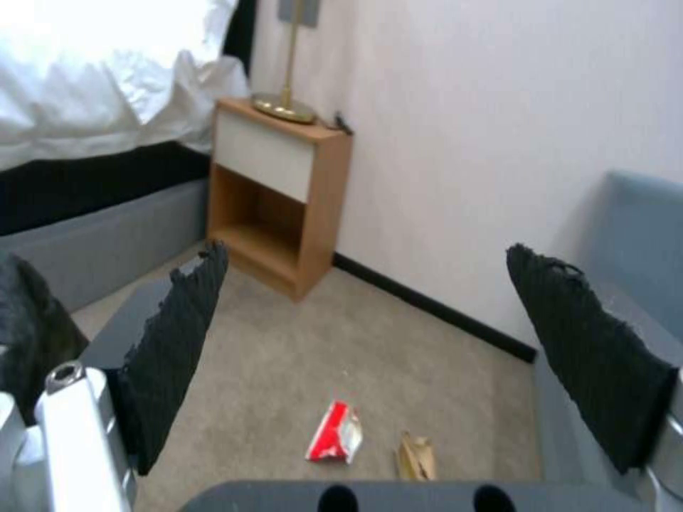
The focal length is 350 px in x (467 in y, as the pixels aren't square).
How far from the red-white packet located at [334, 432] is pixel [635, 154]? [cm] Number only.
106.8
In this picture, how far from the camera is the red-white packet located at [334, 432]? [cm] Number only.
81.1
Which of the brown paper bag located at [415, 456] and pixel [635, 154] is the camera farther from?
pixel [635, 154]
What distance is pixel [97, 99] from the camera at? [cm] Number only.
80.6
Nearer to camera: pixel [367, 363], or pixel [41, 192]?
pixel [41, 192]
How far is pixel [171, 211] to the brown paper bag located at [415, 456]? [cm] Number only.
94.0
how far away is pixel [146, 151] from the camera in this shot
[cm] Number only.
104.0
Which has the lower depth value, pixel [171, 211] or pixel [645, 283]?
pixel [645, 283]
